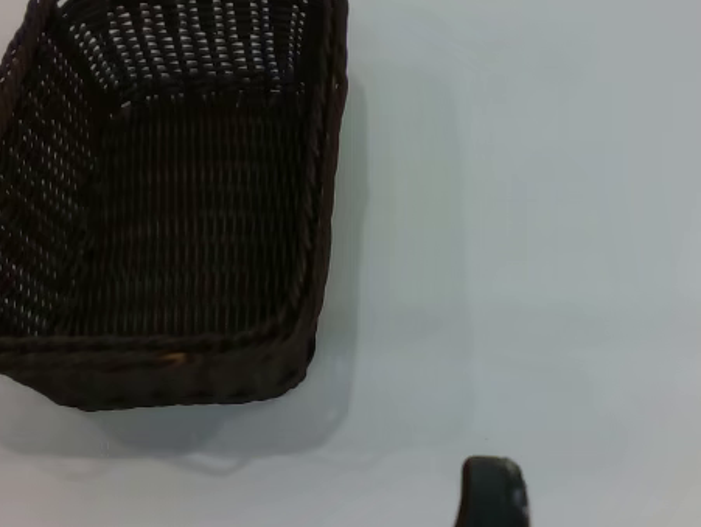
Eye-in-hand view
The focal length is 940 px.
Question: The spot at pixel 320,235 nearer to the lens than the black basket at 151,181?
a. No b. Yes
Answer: b

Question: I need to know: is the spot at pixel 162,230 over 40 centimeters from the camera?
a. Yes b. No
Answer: a

